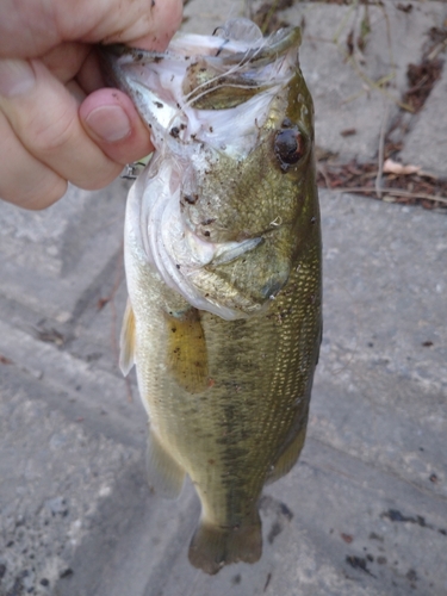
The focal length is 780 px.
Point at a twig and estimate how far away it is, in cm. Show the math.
Location: (382, 151)
Opposite edges: (379, 198), (386, 104)
Span in the image = √((386 − 379)² + (198 − 104)²) = 94 px
Real span ≈ 9.0 cm
Depth = focal length × real span / span in the image = 780 × 9.0 / 94 = 74.7 cm
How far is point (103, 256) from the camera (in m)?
0.696
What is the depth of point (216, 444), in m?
0.495
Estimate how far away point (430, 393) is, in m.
0.594
